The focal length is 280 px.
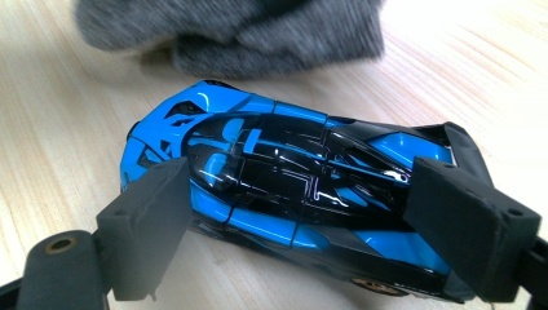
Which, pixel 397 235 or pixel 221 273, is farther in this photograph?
pixel 221 273

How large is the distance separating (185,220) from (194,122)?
55 millimetres

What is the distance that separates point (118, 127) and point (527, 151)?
8.65 inches

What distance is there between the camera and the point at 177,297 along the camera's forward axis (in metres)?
0.11

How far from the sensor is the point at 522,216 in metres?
0.06

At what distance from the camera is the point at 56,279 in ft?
0.16

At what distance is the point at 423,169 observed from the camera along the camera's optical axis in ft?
0.26

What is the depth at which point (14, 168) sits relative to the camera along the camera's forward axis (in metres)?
0.14

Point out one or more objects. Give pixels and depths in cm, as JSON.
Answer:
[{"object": "blue-and-black toy car", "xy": [284, 175], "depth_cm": 10.1}]

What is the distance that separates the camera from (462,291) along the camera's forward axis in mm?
76

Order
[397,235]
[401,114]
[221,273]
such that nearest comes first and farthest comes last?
[397,235] < [221,273] < [401,114]

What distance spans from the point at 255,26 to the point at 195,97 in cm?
4.4

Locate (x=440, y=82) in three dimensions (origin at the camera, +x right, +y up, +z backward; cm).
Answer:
(10.3, 4.5, -17.2)

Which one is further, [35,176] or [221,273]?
[35,176]

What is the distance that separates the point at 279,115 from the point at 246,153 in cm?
2.9

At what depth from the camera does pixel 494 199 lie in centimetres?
6.2

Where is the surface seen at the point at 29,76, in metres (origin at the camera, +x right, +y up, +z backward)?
(-0.151, 0.048, -0.172)

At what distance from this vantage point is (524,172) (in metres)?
0.14
